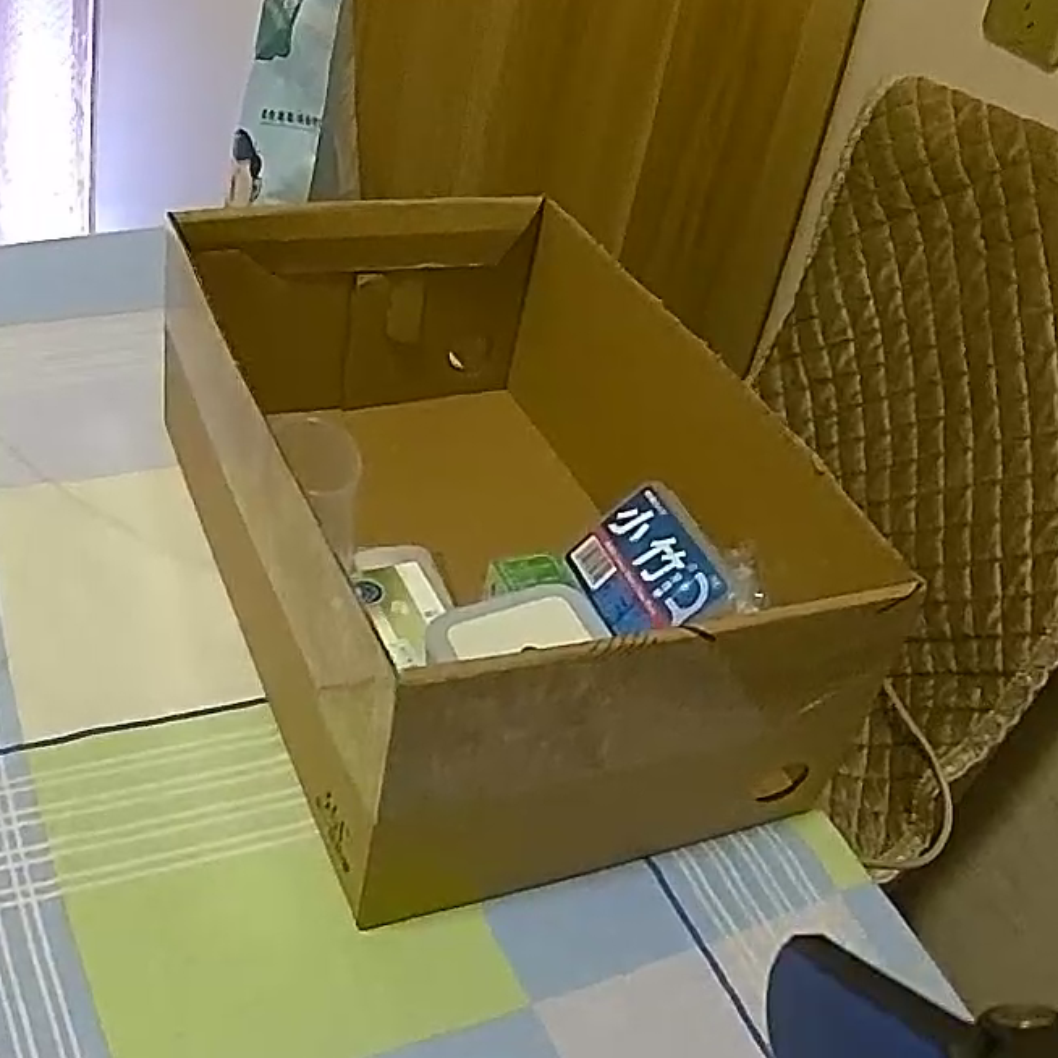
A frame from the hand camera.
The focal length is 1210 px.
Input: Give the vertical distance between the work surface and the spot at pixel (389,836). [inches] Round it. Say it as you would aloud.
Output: two inches
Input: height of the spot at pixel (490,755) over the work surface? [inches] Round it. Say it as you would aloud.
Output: three inches
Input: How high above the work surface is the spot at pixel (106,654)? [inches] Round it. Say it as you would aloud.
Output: zero inches
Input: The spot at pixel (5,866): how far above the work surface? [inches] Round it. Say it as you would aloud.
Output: zero inches
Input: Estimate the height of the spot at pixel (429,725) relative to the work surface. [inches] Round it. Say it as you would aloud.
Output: four inches
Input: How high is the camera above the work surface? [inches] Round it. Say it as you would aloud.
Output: fifteen inches
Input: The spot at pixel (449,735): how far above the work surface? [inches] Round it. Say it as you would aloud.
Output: four inches
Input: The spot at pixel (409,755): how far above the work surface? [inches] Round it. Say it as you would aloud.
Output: four inches
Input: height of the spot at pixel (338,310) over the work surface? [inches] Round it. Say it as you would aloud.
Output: three inches
